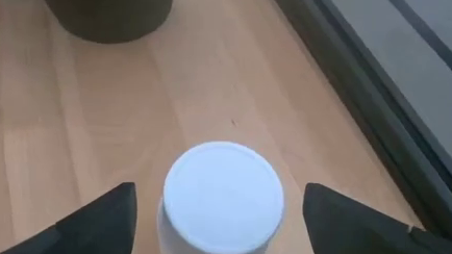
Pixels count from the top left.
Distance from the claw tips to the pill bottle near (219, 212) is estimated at 12 millimetres.
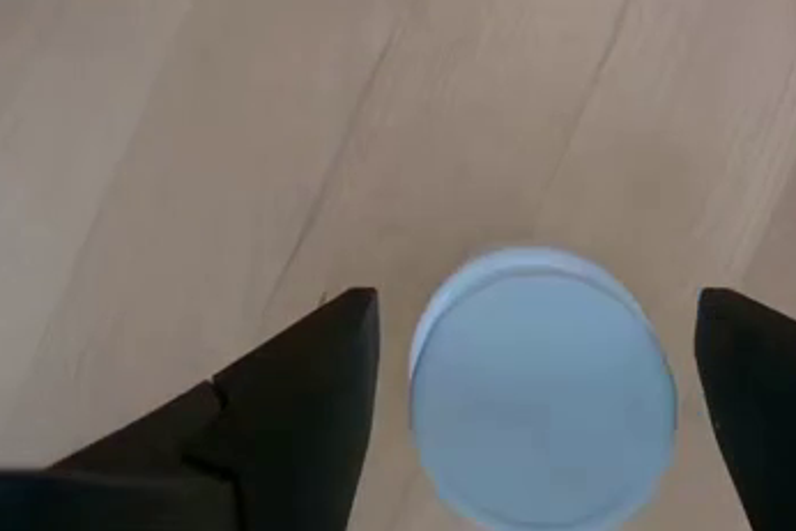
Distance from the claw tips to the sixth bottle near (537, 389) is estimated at 13 millimetres.
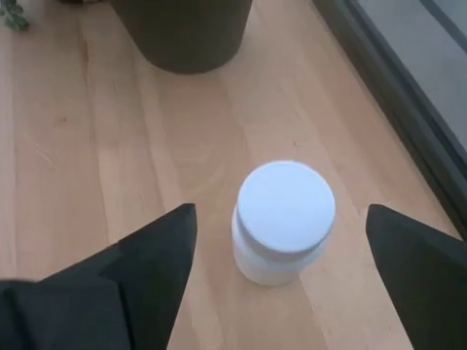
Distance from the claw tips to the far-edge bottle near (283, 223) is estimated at 3 millimetres.
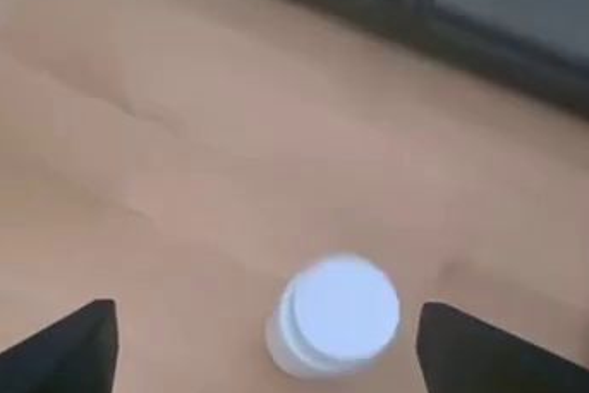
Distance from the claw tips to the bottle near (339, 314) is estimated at 80 millimetres.
